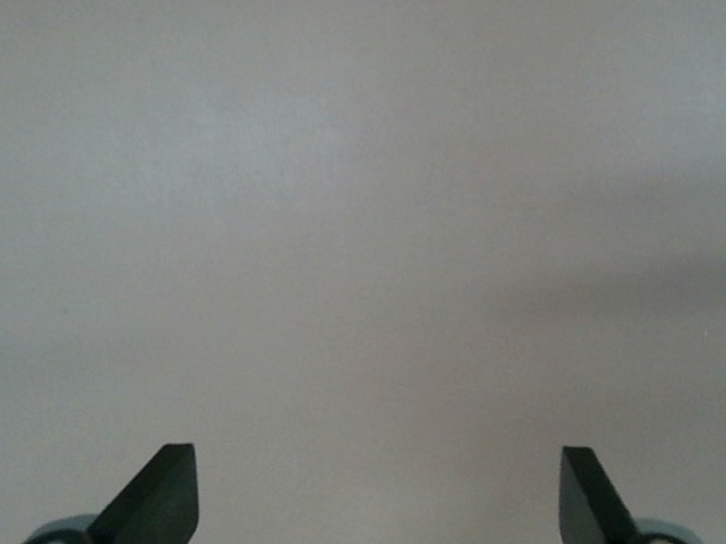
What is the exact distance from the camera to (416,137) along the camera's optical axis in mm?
586

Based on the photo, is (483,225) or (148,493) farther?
(483,225)

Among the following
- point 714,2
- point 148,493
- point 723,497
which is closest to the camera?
point 148,493

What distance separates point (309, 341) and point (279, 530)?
213 millimetres

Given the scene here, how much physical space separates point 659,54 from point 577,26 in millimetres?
82

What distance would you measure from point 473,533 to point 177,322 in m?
0.379

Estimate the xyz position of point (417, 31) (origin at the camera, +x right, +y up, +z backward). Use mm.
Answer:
(52, 227, -569)

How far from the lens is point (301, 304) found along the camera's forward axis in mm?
629

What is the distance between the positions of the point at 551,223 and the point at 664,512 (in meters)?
0.328

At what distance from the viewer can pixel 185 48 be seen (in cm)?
59.9

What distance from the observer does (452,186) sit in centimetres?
59.0

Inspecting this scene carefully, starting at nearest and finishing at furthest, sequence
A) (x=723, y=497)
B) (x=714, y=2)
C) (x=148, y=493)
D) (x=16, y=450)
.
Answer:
(x=148, y=493) → (x=714, y=2) → (x=723, y=497) → (x=16, y=450)

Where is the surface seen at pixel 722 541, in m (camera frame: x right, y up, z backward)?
(0.375, -0.283, -0.620)

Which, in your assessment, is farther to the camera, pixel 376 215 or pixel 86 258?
pixel 86 258

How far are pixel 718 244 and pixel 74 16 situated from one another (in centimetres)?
66.0

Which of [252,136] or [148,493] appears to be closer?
[148,493]

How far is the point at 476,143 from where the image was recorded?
1.903 ft

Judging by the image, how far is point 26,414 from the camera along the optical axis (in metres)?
0.686

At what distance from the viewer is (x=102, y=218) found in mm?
638

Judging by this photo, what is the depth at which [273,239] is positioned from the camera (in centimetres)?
62.1

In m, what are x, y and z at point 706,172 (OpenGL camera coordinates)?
(0.328, 0.095, -0.558)

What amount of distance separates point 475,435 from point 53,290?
456mm

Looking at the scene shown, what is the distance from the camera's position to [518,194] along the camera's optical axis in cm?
58.3
